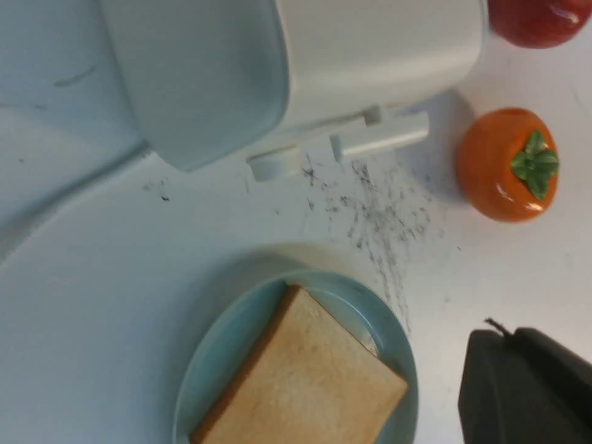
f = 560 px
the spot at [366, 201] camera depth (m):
0.434
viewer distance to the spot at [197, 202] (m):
0.353
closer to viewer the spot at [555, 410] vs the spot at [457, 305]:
spot at [555, 410]
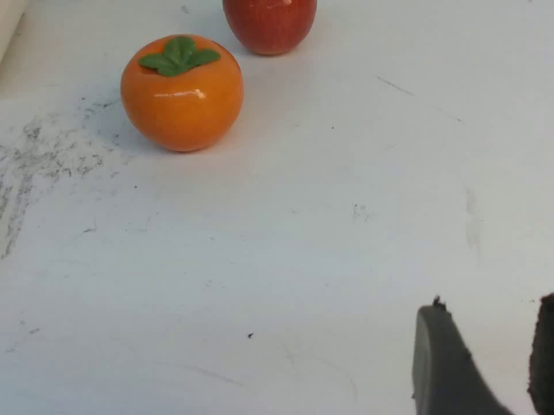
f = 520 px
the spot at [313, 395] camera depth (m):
0.232
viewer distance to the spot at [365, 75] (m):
0.442
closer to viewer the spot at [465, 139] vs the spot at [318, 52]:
spot at [465, 139]
